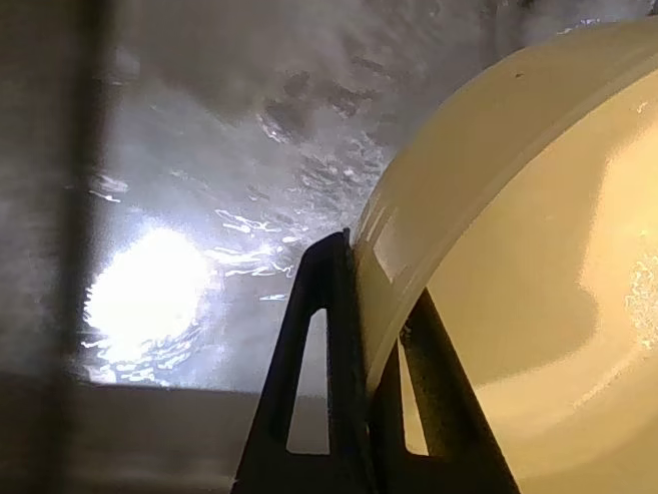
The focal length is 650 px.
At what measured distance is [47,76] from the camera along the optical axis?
293 mm

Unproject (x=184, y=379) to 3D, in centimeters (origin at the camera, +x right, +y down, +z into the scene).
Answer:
(-7.6, 6.9, 33.4)

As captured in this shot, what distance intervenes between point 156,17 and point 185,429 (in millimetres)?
206

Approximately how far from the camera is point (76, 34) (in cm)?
29.3

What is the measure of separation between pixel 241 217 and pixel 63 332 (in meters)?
0.105

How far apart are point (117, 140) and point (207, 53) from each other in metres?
0.059

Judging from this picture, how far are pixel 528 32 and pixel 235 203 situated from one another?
175 mm

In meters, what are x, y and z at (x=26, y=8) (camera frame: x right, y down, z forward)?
(-0.135, -0.106, 0.286)

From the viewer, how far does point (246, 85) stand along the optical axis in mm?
316

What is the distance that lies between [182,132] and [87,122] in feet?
0.145

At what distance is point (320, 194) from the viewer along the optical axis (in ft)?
1.107

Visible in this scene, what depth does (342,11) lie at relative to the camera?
322 mm

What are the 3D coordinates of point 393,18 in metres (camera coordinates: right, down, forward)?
(0.031, -0.112, 0.329)

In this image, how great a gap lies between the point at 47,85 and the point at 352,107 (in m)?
0.145

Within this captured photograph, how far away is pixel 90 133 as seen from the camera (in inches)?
11.86

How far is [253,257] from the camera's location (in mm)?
333

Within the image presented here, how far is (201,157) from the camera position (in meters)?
0.318

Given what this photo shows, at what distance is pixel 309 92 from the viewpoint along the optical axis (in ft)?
1.067
